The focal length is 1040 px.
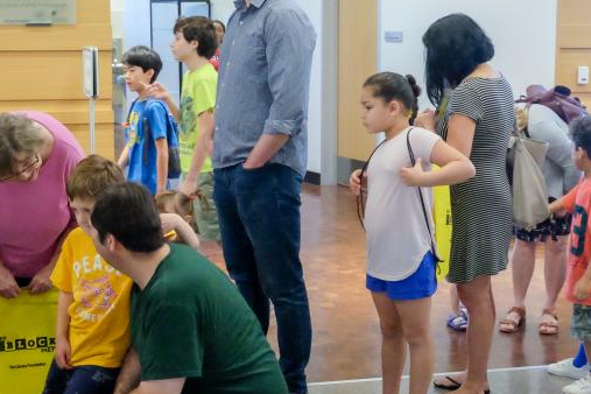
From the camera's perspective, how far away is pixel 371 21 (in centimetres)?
930

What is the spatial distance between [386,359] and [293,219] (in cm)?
60

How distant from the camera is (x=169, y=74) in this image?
13831 millimetres

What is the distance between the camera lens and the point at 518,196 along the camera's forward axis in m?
4.54

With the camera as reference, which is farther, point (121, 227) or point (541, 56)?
point (541, 56)

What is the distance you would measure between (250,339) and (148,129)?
2.50m

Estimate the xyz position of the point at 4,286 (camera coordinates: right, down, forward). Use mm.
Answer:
(-925, 283, 3313)

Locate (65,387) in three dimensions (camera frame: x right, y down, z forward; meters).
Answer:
(-0.69, 0.58, 3.15)

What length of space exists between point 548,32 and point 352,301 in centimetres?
265

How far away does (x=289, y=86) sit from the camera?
3.69 metres

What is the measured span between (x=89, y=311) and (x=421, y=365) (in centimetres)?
120

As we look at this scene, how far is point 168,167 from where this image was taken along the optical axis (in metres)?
5.44

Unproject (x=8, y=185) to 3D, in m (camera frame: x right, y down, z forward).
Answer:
(-0.87, -0.03, 3.18)

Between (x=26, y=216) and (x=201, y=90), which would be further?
(x=201, y=90)

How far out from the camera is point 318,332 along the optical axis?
507cm

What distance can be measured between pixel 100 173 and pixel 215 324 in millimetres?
534

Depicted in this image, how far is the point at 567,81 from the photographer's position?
23.3 feet

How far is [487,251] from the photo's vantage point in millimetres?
3763

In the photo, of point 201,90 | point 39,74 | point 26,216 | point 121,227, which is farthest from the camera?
point 39,74

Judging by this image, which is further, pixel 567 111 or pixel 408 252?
pixel 567 111

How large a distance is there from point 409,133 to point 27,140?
1274 mm

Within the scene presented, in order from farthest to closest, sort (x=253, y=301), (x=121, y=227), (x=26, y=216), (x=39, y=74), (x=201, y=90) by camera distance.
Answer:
(x=39, y=74) > (x=201, y=90) > (x=253, y=301) > (x=26, y=216) > (x=121, y=227)

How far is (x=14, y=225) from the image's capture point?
323cm
